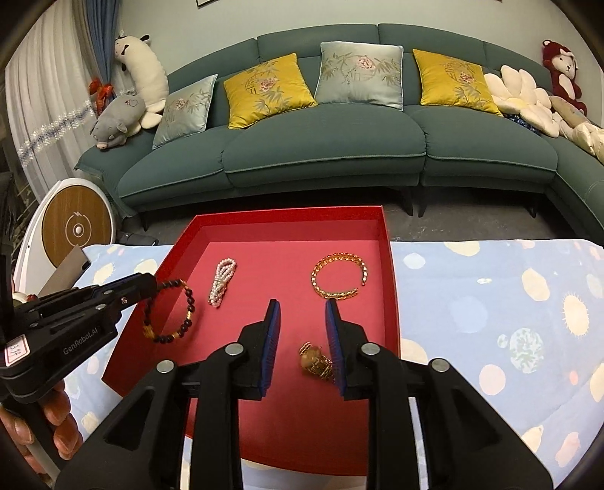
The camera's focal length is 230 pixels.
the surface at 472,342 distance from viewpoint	6 inches.
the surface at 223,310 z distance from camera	9 inches.
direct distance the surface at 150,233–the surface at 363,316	53 inches.
